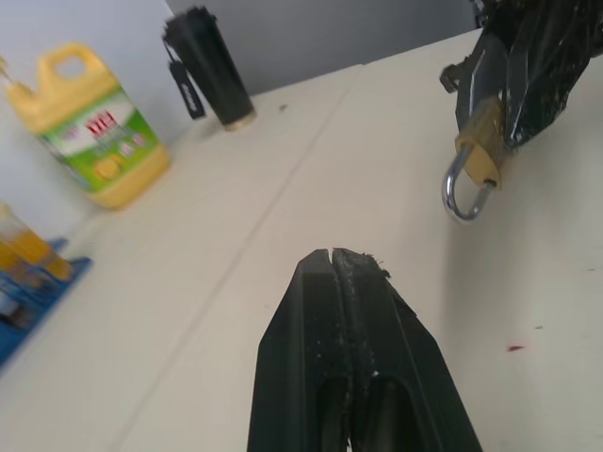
Between the spot at <424, 364> and the spot at <527, 361>, how far is it in inches? No need to be exact. -> 6
the camera and the spot at <527, 361> more than 10 in apart? -> No.
How far is the spot at <232, 243> from me, looking through this camera in inches? No need to be exact. -> 15
closest to cam between the spot at <424, 364> and the spot at <515, 344>? -> spot at <424, 364>
What is the distance between the camera and the spot at <57, 125> in inches? No need to be exact. -> 21
